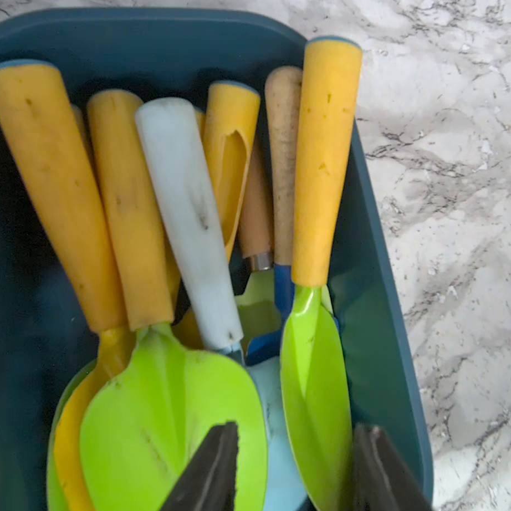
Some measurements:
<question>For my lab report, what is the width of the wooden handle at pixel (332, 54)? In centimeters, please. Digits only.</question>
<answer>2.2</answer>
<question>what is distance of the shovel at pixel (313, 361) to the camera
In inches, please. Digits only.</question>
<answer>6.9</answer>
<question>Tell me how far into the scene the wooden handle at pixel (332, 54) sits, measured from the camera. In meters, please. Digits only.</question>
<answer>0.152</answer>
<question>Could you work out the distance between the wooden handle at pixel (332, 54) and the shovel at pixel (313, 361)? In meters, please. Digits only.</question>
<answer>0.127</answer>
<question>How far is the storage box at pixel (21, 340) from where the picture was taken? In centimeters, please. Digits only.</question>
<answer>15.3</answer>
